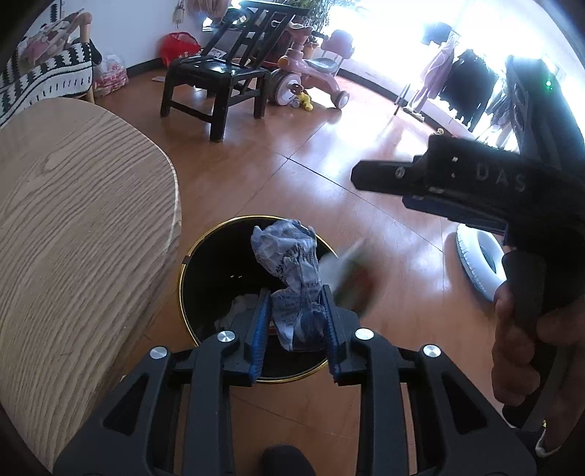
1. Find the depth of the spot at column 261, row 404. Give it in centimeters. Return JSON.
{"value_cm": 40.1}
2. Please determine how far apart the spot at column 177, row 208 and the spot at column 233, row 366 are. Give it in centimeters. Return JSON.
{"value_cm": 8.4}
3. which of the spot at column 384, row 272 and the spot at column 381, row 124 does the camera see from farther away
Return JSON.
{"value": "spot at column 381, row 124"}
4. Is the camera closer to the spot at column 329, row 417 than to the spot at column 177, row 208? Return JSON.
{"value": false}
5. What depth would a depth sensor at the camera report for the spot at column 233, row 366 in centimeters? Return JSON.
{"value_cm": 6.3}
